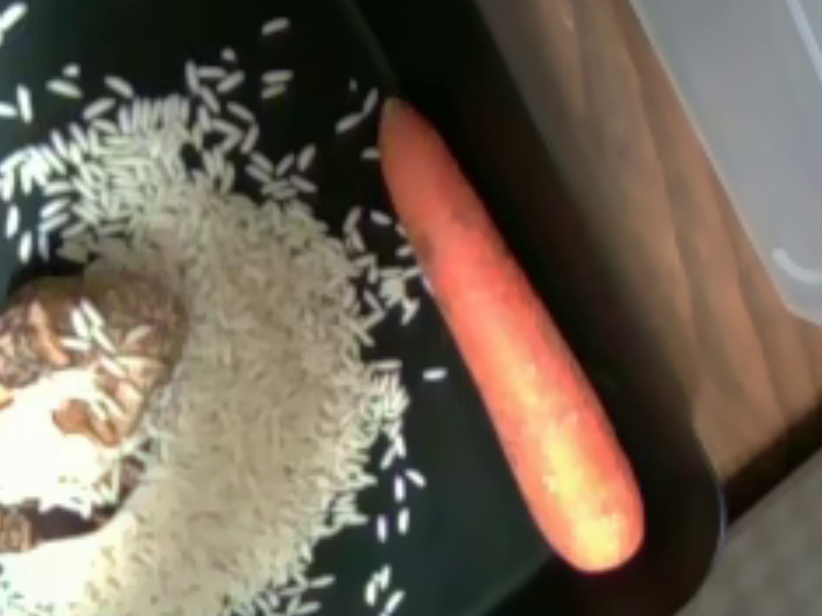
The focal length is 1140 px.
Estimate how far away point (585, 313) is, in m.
0.280
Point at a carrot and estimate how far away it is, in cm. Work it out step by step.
Pixel: (557, 432)
Edges: (410, 109), (614, 566)
Size in the image = √((614 - 410)² + (566 - 109)²) = 500 px
True size ≈ 13.0 cm
Depth = focal length · true size / size in the image = 1140 · 13.0 / 500 = 29.6 cm
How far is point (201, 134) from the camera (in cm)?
25.0
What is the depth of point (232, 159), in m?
0.254
